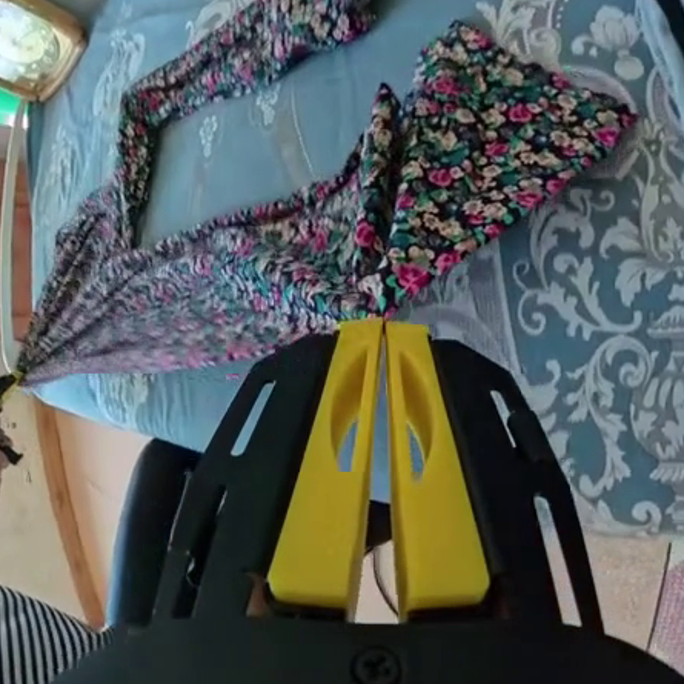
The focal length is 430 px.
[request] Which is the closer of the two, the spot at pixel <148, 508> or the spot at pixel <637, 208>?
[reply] the spot at pixel <637, 208>
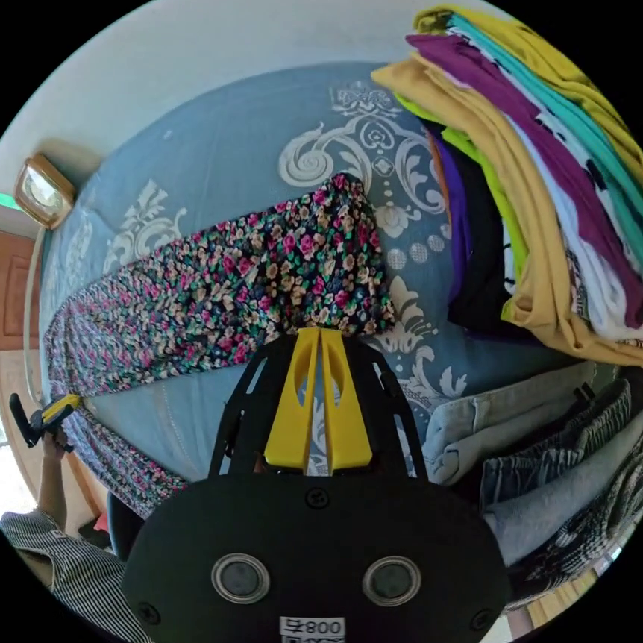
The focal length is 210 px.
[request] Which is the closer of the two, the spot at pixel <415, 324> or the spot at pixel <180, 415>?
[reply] the spot at pixel <415, 324>
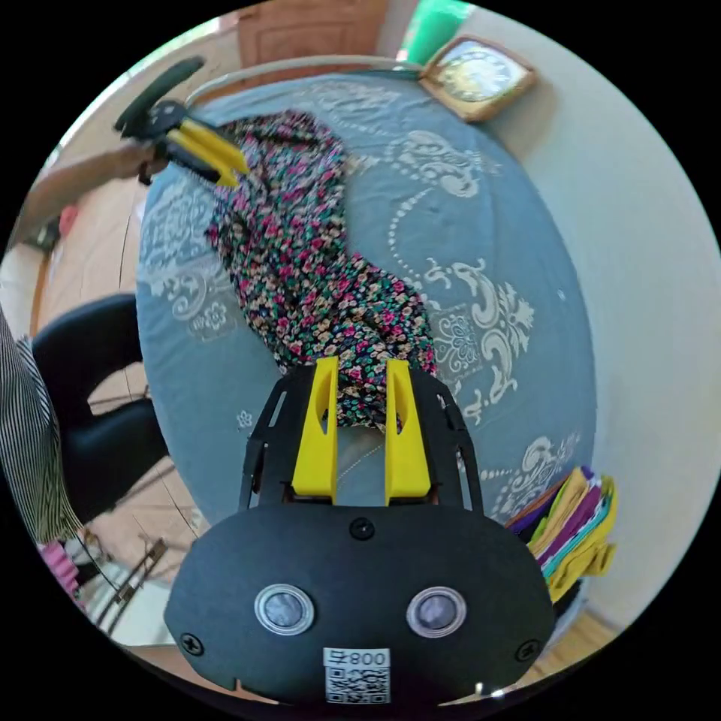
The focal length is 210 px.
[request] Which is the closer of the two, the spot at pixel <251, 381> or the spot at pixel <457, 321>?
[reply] the spot at pixel <251, 381>
